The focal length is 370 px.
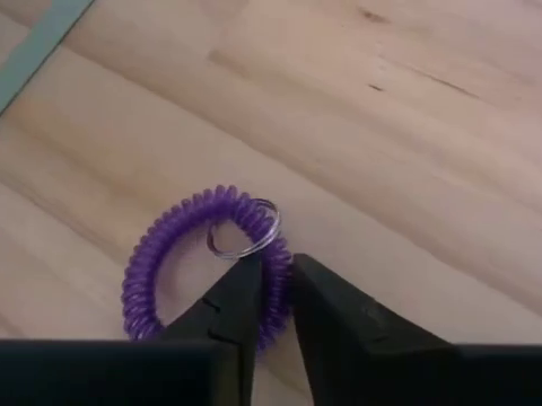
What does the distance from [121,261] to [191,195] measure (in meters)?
0.03

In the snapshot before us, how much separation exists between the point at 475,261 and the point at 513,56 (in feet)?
0.23

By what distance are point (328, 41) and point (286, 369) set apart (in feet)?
0.35

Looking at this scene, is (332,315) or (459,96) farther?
(459,96)

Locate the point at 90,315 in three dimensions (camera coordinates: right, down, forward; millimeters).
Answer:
(-55, 34, 107)

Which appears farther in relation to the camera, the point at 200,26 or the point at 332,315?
the point at 200,26

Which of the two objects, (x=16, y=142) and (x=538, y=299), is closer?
(x=538, y=299)

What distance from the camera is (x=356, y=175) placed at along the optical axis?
0.376 feet

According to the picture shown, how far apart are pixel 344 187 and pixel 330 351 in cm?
5.5

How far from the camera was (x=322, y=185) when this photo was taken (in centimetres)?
11.4

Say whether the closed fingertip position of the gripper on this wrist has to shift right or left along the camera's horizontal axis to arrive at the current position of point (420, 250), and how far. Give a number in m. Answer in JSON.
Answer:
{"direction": "right", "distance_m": 0.040}

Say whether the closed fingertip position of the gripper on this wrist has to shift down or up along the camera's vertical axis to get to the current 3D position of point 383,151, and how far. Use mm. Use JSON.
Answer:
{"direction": "up", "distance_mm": 35}

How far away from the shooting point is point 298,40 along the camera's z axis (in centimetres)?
12.8

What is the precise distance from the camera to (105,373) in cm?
3.3

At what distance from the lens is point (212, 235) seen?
4.23 inches

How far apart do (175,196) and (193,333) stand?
0.06 m

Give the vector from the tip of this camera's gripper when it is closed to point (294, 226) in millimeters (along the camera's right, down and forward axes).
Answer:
(4, -12, 2)

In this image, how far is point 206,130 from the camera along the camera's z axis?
0.397 feet

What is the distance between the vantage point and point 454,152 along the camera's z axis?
115 millimetres

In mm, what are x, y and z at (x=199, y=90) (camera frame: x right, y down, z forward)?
(-25, -39, 125)

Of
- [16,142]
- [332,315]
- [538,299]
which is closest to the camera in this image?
[332,315]

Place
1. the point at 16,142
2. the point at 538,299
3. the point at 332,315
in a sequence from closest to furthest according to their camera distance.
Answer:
the point at 332,315 < the point at 538,299 < the point at 16,142

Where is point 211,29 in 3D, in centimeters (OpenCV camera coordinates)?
(-2.2, -6.3, 13.1)

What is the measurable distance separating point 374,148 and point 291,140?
1.02 inches

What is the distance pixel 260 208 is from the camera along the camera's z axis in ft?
0.35

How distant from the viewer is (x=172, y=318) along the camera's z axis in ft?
0.34

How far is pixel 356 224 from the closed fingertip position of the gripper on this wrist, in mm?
25
